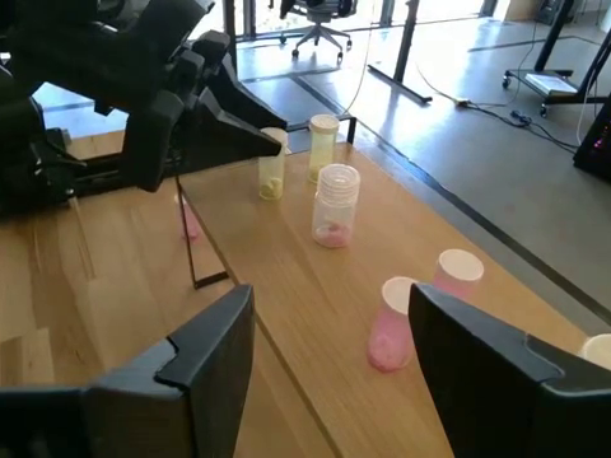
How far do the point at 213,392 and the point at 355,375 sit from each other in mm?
201

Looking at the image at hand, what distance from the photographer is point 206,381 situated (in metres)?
0.06

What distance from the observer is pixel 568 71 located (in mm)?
3385

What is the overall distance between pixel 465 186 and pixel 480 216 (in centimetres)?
25.5

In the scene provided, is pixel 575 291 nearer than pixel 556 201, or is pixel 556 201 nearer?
pixel 575 291

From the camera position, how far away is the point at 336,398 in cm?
24.0

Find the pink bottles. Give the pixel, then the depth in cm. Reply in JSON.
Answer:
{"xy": [390, 325], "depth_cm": 22.8}

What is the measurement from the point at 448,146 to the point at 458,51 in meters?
1.91

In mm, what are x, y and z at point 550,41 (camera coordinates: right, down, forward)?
(1983, -1521, 3329)

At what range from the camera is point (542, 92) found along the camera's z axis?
2.97 meters

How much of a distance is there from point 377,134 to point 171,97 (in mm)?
2486

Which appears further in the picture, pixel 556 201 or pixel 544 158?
pixel 544 158

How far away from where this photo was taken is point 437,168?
237.4 centimetres

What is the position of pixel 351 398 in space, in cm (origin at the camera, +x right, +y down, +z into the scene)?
(2.7, 10.0, 24.1)

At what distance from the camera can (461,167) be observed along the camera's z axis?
7.881 feet

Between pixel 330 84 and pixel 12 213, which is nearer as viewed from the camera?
pixel 12 213

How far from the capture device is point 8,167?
20.68 inches

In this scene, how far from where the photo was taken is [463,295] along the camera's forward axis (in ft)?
0.80
